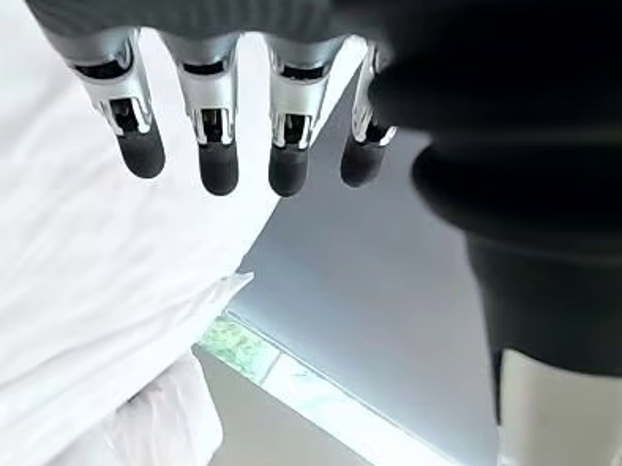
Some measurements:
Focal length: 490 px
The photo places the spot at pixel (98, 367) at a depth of 68.1 cm.
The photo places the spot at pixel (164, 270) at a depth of 73.2 cm.
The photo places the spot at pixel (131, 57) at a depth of 12.2 cm.
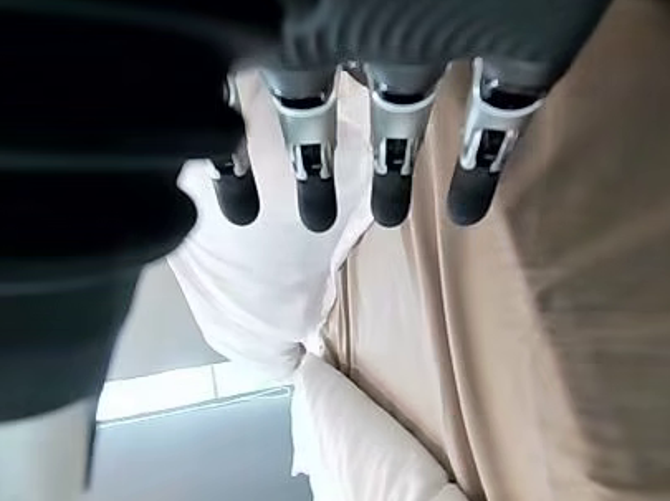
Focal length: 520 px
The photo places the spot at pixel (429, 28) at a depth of 7.7 cm.
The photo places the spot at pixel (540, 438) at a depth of 38.9 cm.
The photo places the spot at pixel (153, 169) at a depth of 6.2 cm.
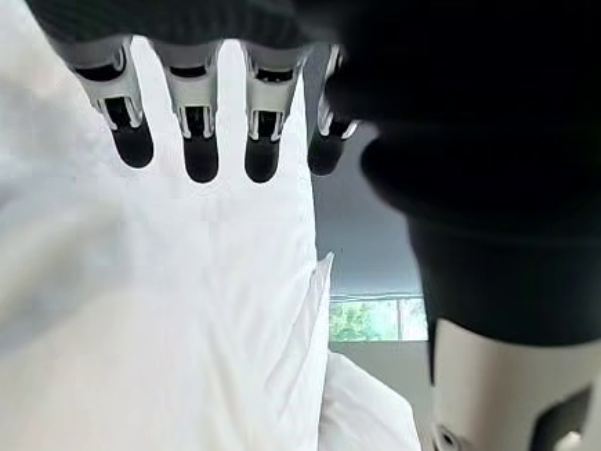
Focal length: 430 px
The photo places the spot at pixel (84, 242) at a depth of 22.0 cm.
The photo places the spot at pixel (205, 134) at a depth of 16.7 cm.
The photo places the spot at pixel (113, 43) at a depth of 10.6 cm.
